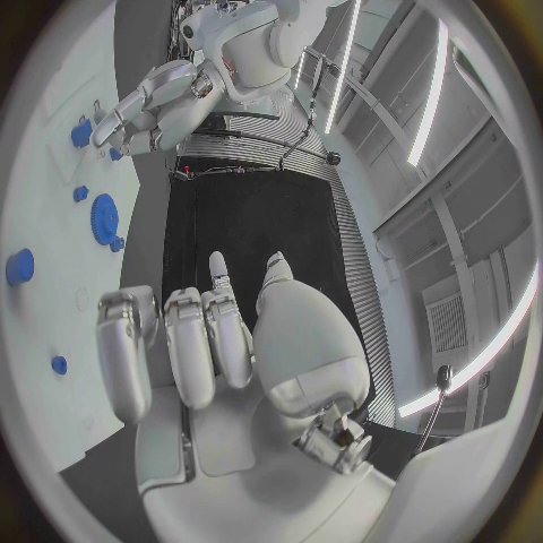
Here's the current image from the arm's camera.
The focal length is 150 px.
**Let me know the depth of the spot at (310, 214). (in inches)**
49.2 in

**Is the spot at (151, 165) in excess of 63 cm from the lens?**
No

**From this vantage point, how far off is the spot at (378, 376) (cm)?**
113.1 cm

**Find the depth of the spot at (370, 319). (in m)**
1.300 m

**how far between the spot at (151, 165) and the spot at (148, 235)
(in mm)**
163 mm

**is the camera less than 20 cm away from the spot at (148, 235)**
No

